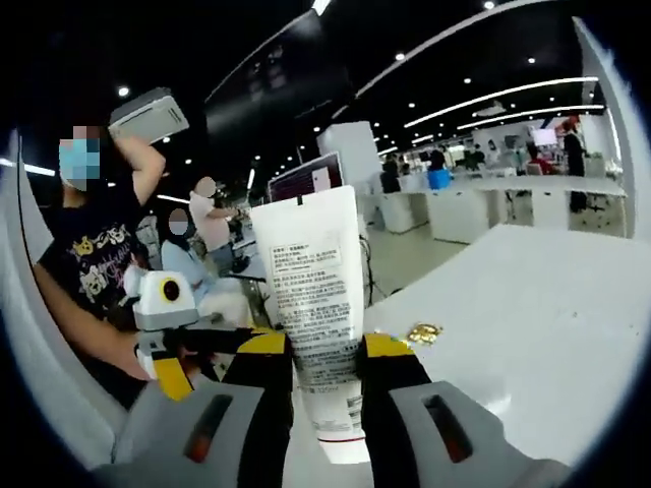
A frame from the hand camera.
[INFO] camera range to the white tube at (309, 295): 9.4 centimetres.
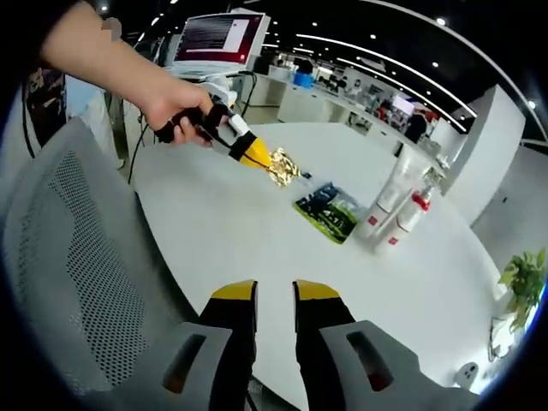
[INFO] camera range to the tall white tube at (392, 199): 25.0 centimetres.
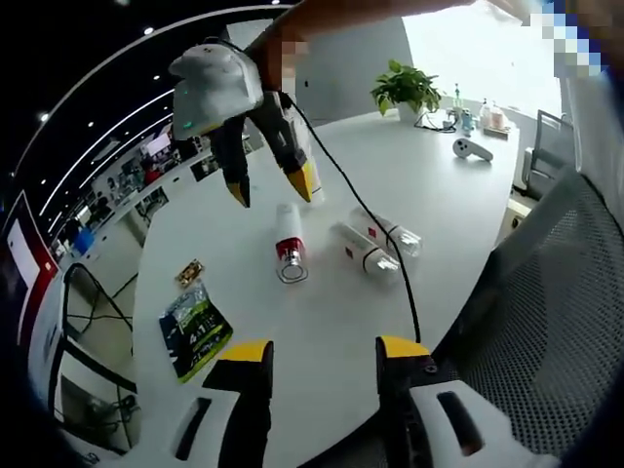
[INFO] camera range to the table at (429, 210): 32.3 centimetres.
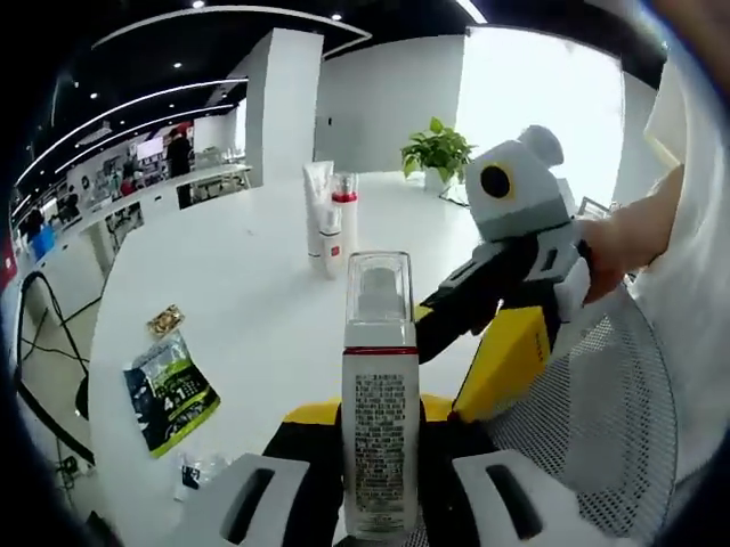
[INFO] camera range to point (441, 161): 96.3 centimetres.
